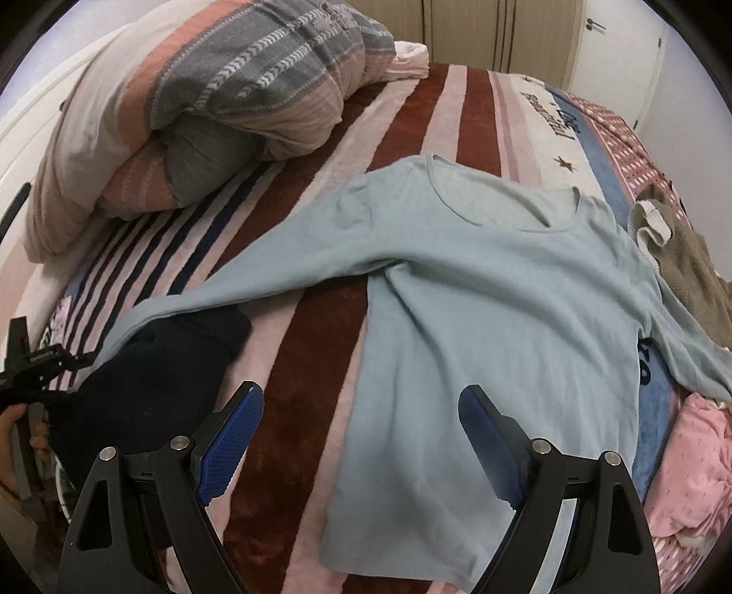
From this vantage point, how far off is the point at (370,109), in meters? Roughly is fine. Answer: about 0.50 m
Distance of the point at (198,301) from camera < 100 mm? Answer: nope
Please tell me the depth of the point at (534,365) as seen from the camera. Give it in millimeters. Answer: about 230 mm
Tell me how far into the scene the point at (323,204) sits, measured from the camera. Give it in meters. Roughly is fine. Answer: about 0.36 m
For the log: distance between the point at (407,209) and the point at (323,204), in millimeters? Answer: about 115 mm
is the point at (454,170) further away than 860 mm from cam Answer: nope
